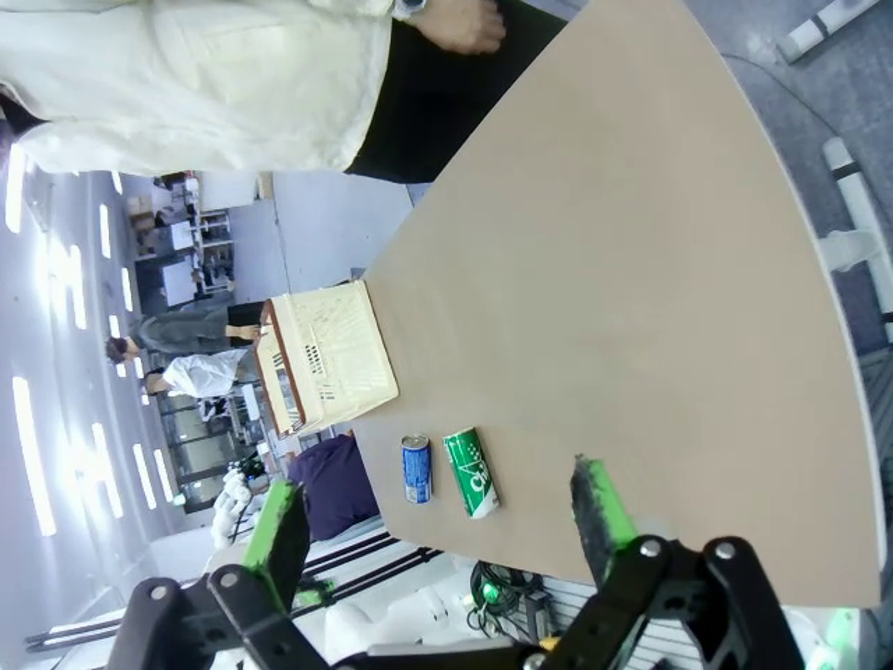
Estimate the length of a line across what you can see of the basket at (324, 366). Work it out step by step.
Actual size ≈ 26.5 cm
Edges: (301, 294), (341, 422)
Size in the image = √((341 − 301)² + (422 − 294)²) = 134 px
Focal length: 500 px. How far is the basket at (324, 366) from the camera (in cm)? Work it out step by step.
Depth = focal length × actual size / size in the image = 500 × 26.5 / 134 = 98.9 cm
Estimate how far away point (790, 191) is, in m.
0.30
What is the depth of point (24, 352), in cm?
301.5
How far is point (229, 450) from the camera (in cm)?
676.5
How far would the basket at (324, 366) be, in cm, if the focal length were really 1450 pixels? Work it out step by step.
Depth = focal length × actual size / size in the image = 1450 × 26.5 / 134 = 286.8 cm
